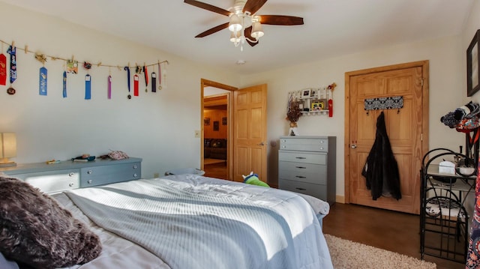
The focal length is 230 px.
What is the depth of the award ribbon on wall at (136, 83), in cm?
314.5
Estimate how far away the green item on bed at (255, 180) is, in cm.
239.8
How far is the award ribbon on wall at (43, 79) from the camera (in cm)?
240.4
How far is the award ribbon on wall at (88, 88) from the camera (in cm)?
271.4
